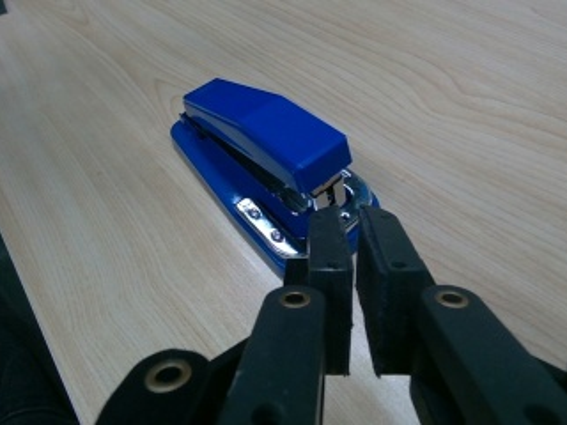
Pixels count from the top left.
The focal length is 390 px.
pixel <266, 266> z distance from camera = 177mm.
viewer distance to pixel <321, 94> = 245mm.
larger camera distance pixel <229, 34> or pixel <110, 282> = Pixel <229, 34>.
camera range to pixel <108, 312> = 178mm.
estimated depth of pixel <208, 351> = 159mm.
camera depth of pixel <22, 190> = 241mm.
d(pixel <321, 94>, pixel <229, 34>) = 116mm.
